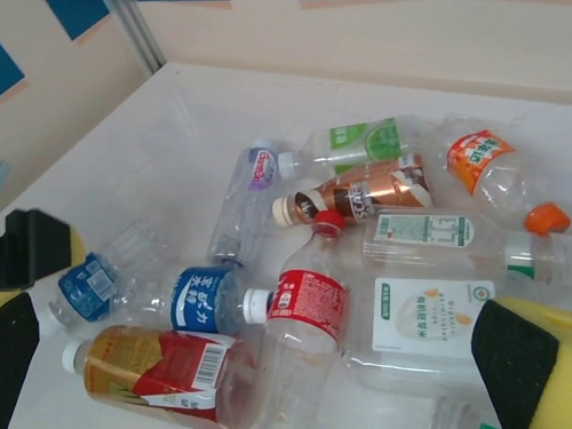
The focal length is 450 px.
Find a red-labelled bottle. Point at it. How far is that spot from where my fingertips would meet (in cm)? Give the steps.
Where the fingertips would meet: pixel (254, 316), depth ≈ 9.4 cm
Red-labelled bottle: pixel (308, 308), depth ≈ 35.6 cm
Forward = object depth - fingertip depth = 35.6 - 9.4 = 26.2 cm
Right of the fingertips ≈ 4.6 cm
Down from the fingertips ≈ 8.8 cm
Distance = √(forward² + right² + down²) = √(26.2² + 4.6² + 8.8²) = 28.0 cm
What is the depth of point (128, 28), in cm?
88.8
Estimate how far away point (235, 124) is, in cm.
67.9
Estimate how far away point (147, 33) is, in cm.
90.2
